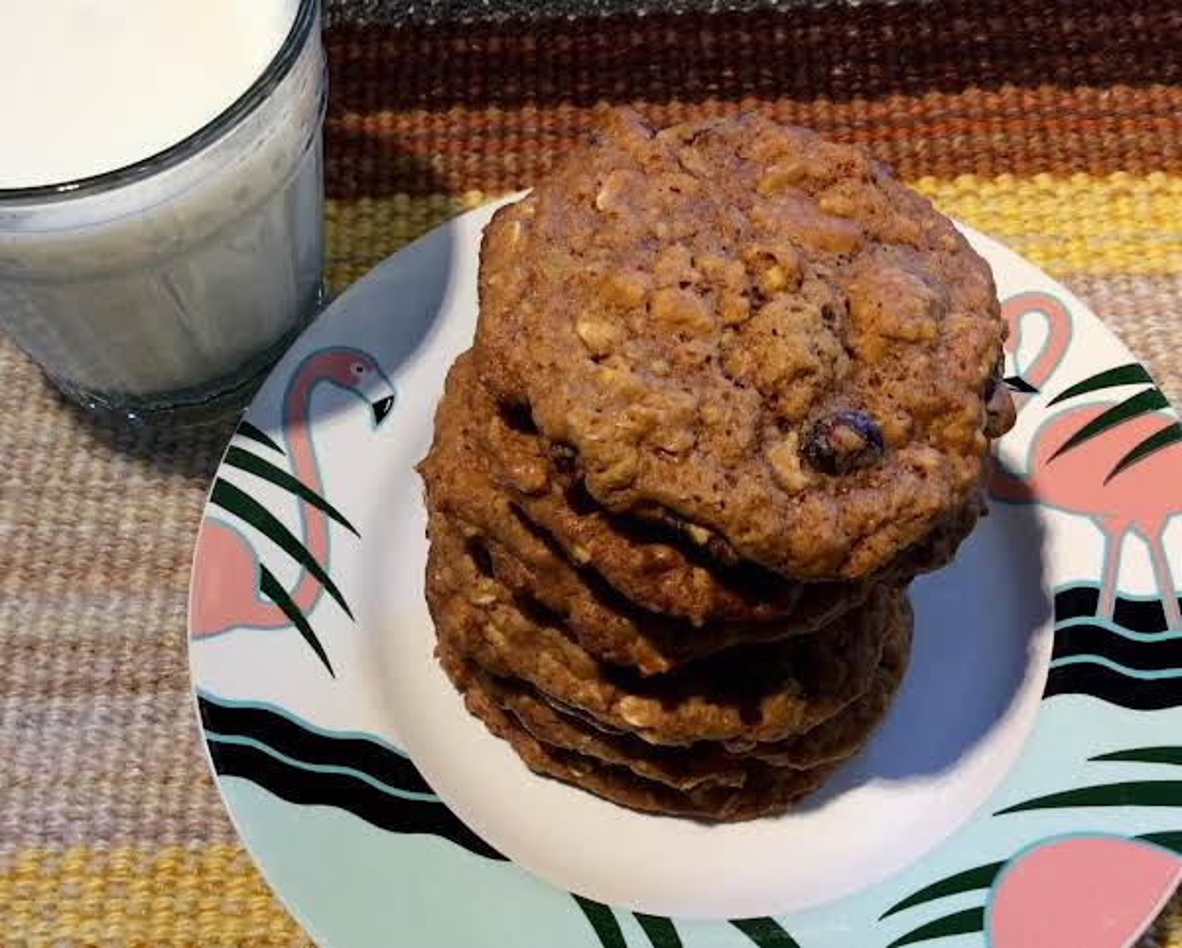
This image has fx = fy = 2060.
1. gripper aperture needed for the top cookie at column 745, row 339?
92 millimetres
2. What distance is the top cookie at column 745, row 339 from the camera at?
348 millimetres
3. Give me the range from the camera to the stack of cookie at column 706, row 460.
336 millimetres
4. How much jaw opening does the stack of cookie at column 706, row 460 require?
93 millimetres
